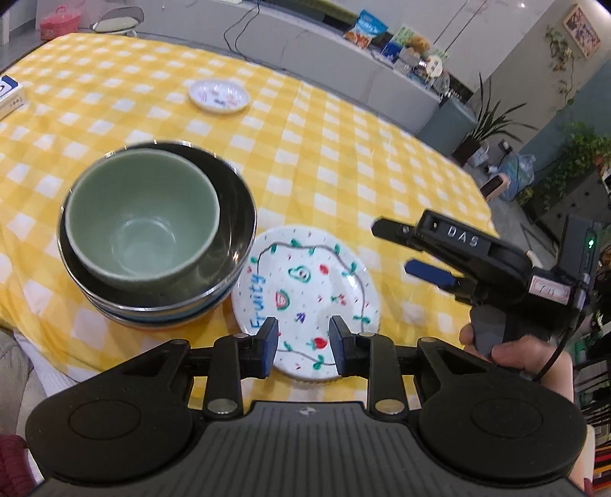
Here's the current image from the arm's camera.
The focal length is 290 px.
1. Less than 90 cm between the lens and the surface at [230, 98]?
Yep
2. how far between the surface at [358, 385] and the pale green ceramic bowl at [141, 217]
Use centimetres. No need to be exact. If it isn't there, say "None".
22
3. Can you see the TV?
Nope
